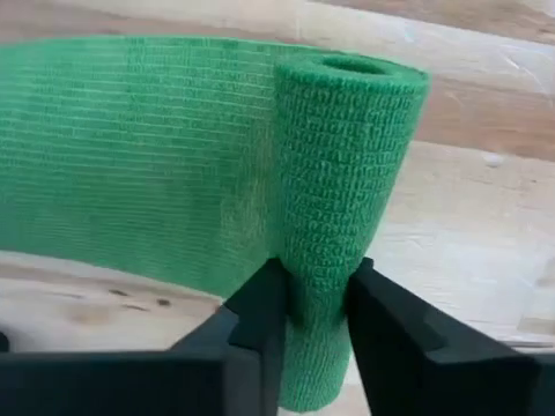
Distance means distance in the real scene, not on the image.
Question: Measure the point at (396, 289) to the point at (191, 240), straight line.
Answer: It's about 9.3 centimetres.

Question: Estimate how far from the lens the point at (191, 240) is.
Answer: Maybe 15.3 centimetres.

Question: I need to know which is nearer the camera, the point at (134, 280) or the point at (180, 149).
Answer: The point at (180, 149) is nearer the lens.

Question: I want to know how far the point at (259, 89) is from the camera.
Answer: I'd estimate 12.9 centimetres.

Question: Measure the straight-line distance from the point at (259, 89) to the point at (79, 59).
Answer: Best guess: 6.4 centimetres.

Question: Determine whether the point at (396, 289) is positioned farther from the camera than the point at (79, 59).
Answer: No

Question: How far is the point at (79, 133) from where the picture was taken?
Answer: 13.4 centimetres from the camera.

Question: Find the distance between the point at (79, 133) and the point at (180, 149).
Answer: Looks like 3.6 centimetres.

